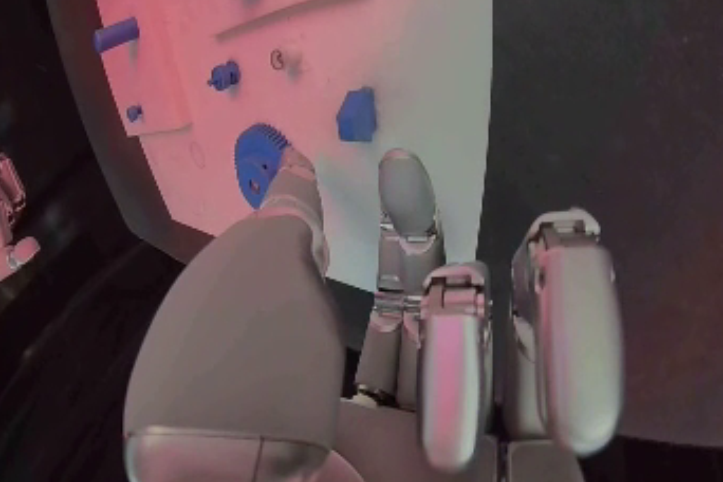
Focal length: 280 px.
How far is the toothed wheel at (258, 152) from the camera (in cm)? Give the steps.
Physical span ~ 4.3 cm
Opposite edges: (241, 187), (272, 127)
Span in the image = sqrt((272 - 241)**2 + (187 - 127)**2) = 68 px
Distance = focal length * physical span / span in the image = 280 * 4.3 / 68 = 17.7 cm
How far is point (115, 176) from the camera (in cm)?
43.9
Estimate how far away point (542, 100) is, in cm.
9.7
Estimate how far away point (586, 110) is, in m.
0.089
